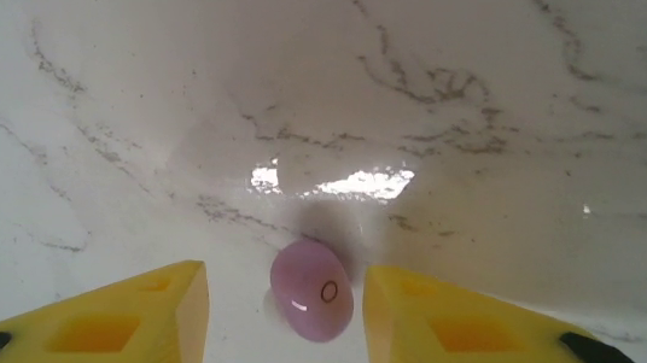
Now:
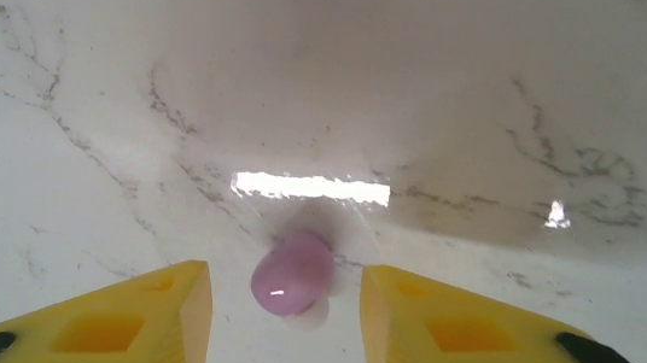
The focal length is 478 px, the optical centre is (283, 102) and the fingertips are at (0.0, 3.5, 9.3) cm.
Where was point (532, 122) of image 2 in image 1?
[380, 44]
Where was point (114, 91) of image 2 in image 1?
[5, 54]
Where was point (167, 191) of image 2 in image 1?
[71, 154]
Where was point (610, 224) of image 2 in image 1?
[475, 153]
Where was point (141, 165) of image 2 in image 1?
[44, 130]
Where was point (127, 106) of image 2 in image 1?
[19, 69]
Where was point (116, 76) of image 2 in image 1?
[4, 39]
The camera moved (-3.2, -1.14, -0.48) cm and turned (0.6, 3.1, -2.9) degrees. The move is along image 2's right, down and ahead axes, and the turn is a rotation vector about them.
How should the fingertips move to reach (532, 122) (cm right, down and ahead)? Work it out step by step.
In image 1: (380, 44)
Lens distortion: small
Without the rotation = (380, 44) rotated by (-0.6, -3.1, 2.9) degrees = (356, 54)
Parallax in x = 356 - 532 = -176 px
Pixels from centre = 356 - 283 = 73 px
Depth = (focal length * move right - pixels from centre * move ahead) / parallax = (478 * (-3.2) - 73 * (-0.48)) / (-176) = (-1529.6 - (-35.04)) / (-176) = -1494.56 / (-176) = 8.5 cm
Right of the camera = (x - centre x) * depth / focal length = (532 - 283) * 8.5 / 478 = 4.4 cm
Down from the camera = (y - centre y) * depth / focal length = (122 - 102) * 8.5 / 478 = 0.4 cm
Offset = (right, down, depth) - fingertips = (4.4, 0.4, 8.5) - (0.0, 3.5, 9.3) = (4.4, -3.1, -0.8) cm
Between the fingers? no
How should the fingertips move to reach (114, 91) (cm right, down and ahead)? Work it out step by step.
In image 1: (5, 54)
Lens distortion: small
Without the rotation = (5, 54) rotated by (-0.6, -3.1, 2.9) degrees = (-28, 42)
Parallax in x = -28 - 114 = -142 px
Pixels from centre = -28 - 283 = -311 px
Depth = (focal length * move right - pixels from centre * move ahead) / parallax = (478 * (-3.2) - (-311) * (-0.48)) / (-142) = (-1529.6 - 149.28) / (-142) = -1678.88 / (-142) = 11.8 cm
Right of the camera = (x - centre x) * depth / focal length = (114 - 283) * 11.8 / 478 = -4.2 cm
Down from the camera = (y - centre y) * depth / focal length = (91 - 102) * 11.8 / 478 = -0.3 cm
Offset = (right, down, depth) - fingertips = (-4.2, -0.3, 11.8) - (0.0, 3.5, 9.3) = (-4.2, -3.8, 2.5) cm
Between the fingers? no
